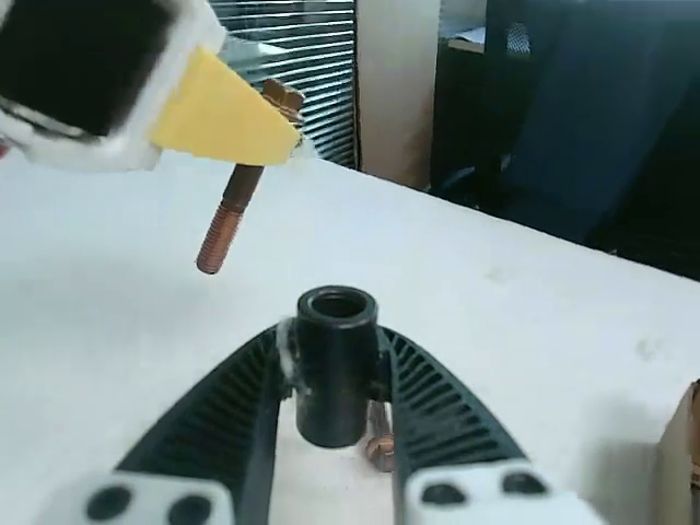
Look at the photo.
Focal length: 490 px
Question: Please work out how wide the black sleeve is.
Answer: 2.4 centimetres

Question: Guess how far the black sleeve is from the lens.
[a] 6.9 centimetres
[b] 4.2 centimetres
[c] 11.4 centimetres
Answer: c

Question: Give an estimate of the overall length of the black sleeve.
[a] 4.1 centimetres
[b] 1.4 centimetres
[c] 2.4 centimetres
Answer: a

